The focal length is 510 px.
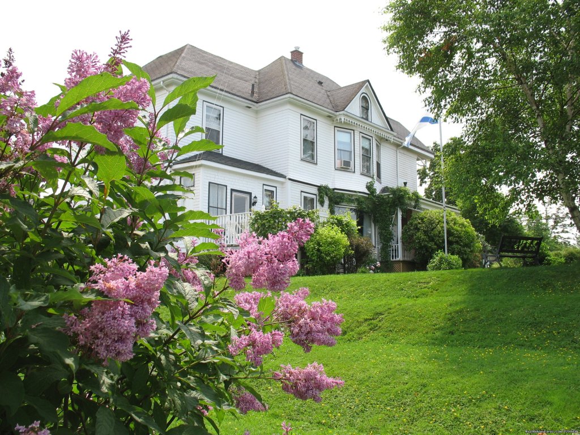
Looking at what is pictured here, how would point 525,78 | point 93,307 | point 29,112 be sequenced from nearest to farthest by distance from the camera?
point 93,307 < point 29,112 < point 525,78

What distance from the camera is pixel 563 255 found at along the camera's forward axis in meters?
29.0

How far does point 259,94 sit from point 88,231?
22256mm

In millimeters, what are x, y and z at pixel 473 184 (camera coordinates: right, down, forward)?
(4988, -887, 14000)

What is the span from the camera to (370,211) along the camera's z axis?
24.8 meters

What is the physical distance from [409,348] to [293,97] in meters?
14.6

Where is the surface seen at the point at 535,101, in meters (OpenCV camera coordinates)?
(6.83, -3.24, 14.31)

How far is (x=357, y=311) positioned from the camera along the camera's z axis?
11547mm

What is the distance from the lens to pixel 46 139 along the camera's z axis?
1.66m

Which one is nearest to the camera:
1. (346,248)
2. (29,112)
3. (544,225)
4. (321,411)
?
(29,112)

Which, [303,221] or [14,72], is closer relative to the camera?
[14,72]

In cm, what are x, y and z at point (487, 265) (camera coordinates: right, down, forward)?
(1066, 261, 2777)

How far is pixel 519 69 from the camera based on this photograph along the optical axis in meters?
14.1

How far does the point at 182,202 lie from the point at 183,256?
16.3 m

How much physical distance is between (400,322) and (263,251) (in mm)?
8851

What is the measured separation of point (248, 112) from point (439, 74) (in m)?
9.81

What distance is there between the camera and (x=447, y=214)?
25.2 metres

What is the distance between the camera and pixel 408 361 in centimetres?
844

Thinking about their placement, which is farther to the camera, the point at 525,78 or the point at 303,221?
the point at 525,78

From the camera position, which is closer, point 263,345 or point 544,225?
point 263,345

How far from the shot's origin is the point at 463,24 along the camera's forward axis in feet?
47.1

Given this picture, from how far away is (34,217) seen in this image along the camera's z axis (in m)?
1.63

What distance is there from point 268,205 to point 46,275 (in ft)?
62.9
